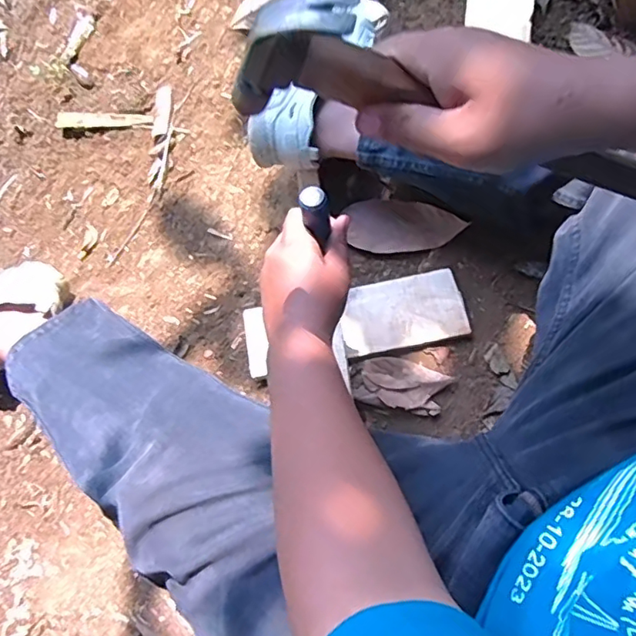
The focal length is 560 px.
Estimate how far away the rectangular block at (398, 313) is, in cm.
68.8
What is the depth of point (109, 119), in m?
0.921
